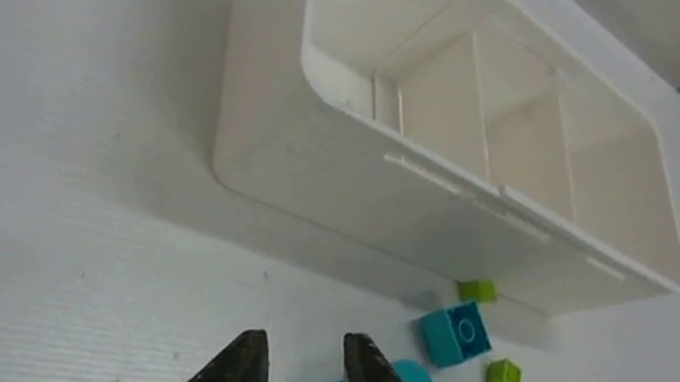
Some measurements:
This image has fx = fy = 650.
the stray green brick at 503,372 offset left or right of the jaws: 4 in right
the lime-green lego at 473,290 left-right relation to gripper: Right
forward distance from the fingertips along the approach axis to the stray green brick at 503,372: 5 in
